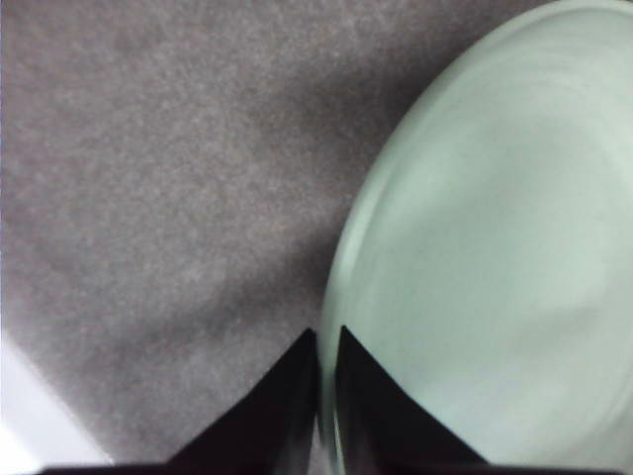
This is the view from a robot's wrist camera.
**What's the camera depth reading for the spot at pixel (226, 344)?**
0.160 metres

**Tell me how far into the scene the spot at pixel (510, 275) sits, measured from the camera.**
0.145 metres

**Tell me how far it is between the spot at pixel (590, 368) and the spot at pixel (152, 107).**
0.176 metres

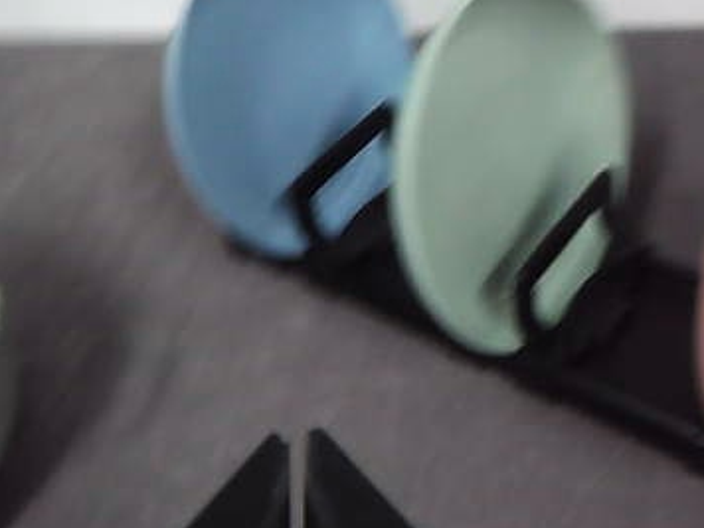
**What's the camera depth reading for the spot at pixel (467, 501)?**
0.450 metres

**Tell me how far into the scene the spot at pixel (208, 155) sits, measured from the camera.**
0.504 metres

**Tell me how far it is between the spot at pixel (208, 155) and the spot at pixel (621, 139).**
0.239 metres

